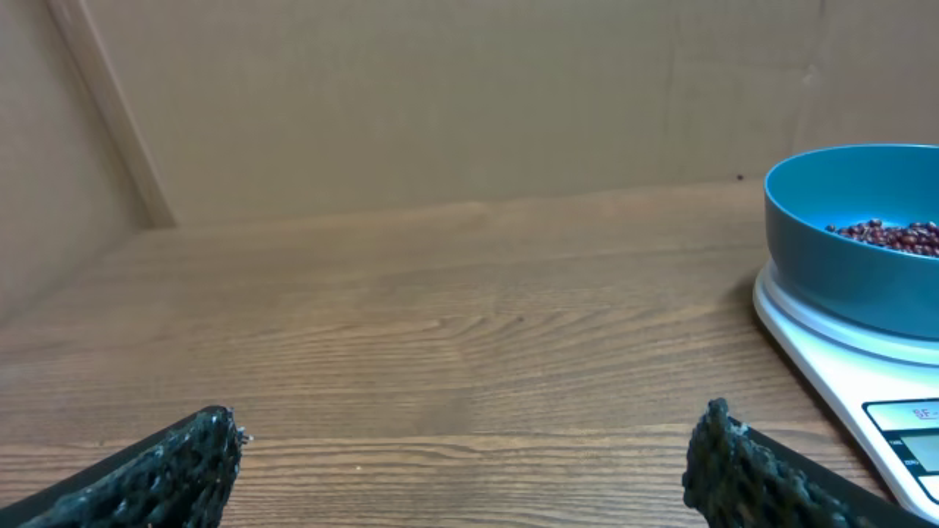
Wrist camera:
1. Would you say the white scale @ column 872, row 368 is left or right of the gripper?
Right, no doubt.
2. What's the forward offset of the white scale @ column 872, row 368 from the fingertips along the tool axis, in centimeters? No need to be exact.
15 centimeters in the pointing direction.
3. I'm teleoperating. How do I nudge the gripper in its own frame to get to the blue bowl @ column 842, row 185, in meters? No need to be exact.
Using the gripper's own axes, the move from the fingertips to the blue bowl @ column 842, row 185 is 0.28 meters to the right, 0.03 meters down and 0.28 meters forward.
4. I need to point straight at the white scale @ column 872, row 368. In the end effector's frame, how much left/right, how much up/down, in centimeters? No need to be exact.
You'd move 24 centimeters to the right and 10 centimeters down.
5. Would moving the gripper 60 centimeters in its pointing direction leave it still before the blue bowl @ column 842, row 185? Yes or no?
no
